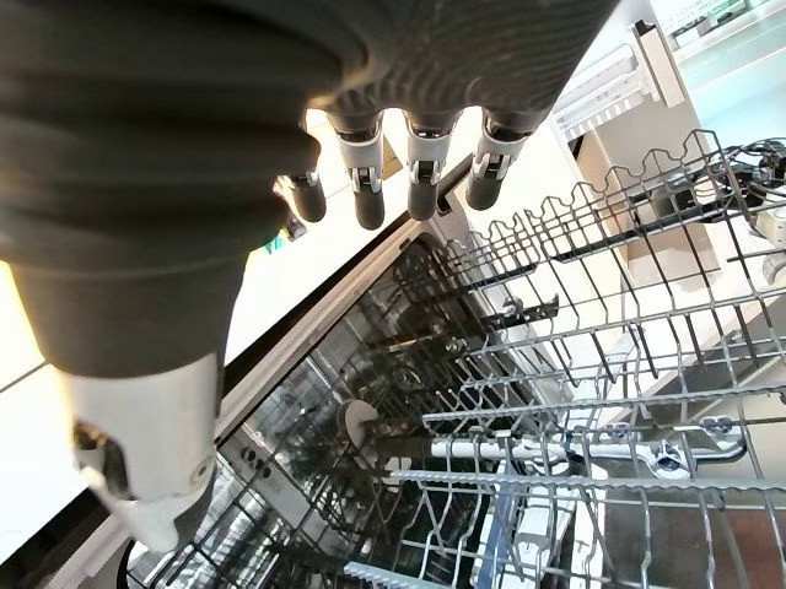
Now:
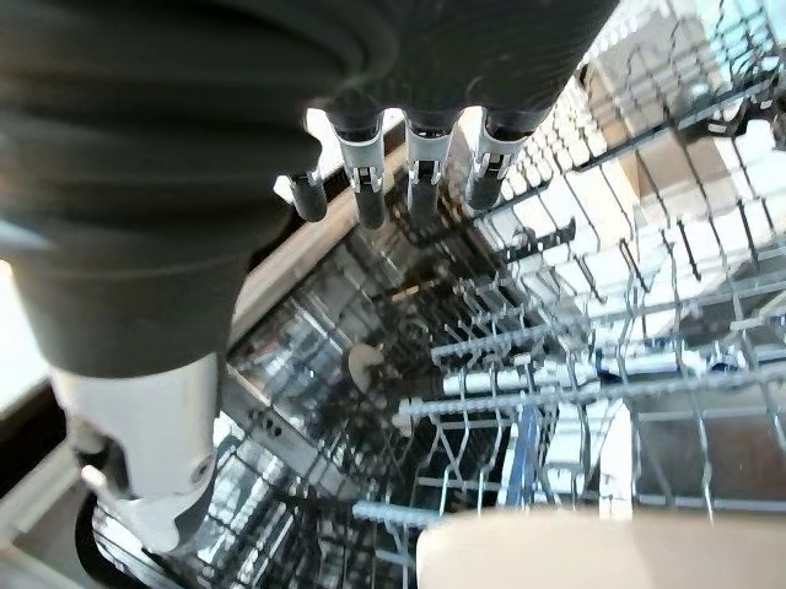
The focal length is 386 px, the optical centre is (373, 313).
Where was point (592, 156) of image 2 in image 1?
[574, 248]
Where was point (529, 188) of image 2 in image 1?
[519, 267]
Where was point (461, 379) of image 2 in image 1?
[448, 445]
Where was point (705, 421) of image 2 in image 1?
[650, 508]
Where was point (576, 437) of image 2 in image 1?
[545, 513]
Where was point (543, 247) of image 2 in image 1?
[529, 318]
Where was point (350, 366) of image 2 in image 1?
[347, 419]
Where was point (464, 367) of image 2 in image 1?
[452, 434]
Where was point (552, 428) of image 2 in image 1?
[524, 504]
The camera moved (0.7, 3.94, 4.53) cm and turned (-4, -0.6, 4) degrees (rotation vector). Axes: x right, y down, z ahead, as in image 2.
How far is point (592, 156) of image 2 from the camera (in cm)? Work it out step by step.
In image 1: (574, 248)
Lens distortion: small
Without the rotation = (574, 248) rotated by (4, 0.6, -4) degrees = (576, 205)
Parallax in y = 205 − 156 = 49 px
Pixels from centre = 205 − 313 = -108 px
Depth = (focal length × move down − pixels from centre × move ahead) ÷ parallax = (386 × 3.94 − (-108) × 4.53) ÷ 49 = (1520.84 − (-489.24)) ÷ 49 = 2010.08 ÷ 49 = 41.0 cm
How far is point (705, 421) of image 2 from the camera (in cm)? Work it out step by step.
In image 1: (650, 508)
Lens distortion: small
Without the rotation = (650, 508) rotated by (4, 0.6, -4) degrees = (659, 457)
Parallax in x = 659 − 705 = -46 px
Pixels from centre = 659 − 373 = 286 px
Depth = (focal length × move right − pixels from centre × move ahead) ÷ parallax = (386 × 0.7 − 286 × 4.53) ÷ (-46) = (270.2 − 1295.58) ÷ (-46) = -1025.38 ÷ (-46) = 22.3 cm
